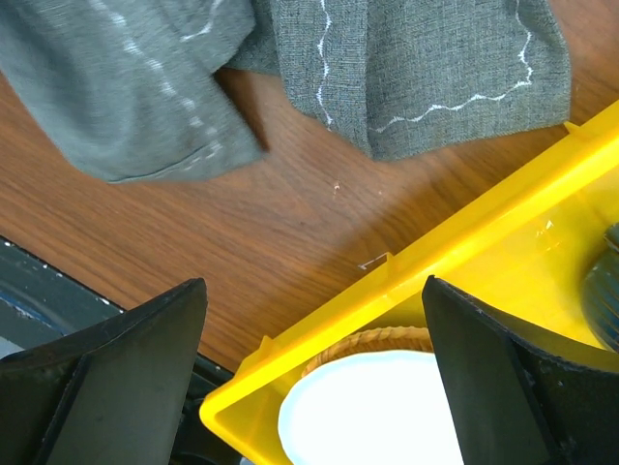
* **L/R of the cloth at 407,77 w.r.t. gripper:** right
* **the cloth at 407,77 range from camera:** 0.215 m
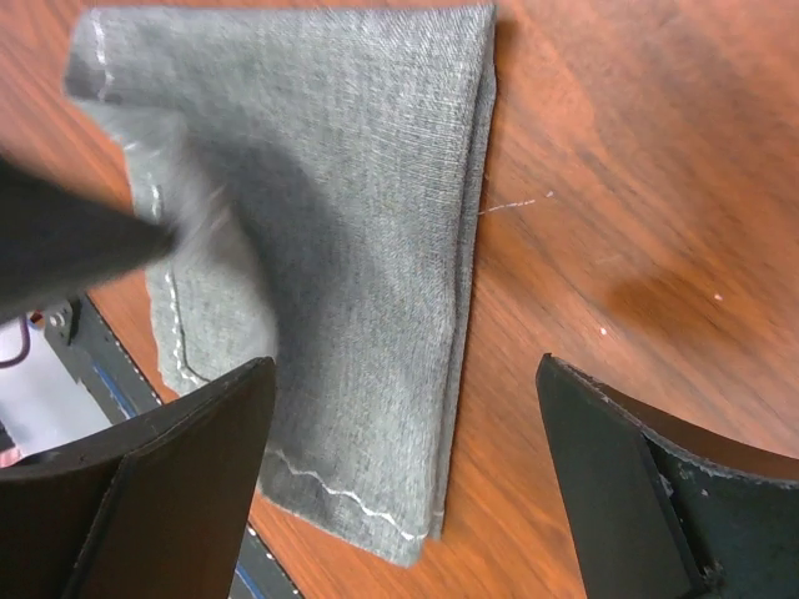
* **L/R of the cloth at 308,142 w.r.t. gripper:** left
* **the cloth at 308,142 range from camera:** 0.223 m
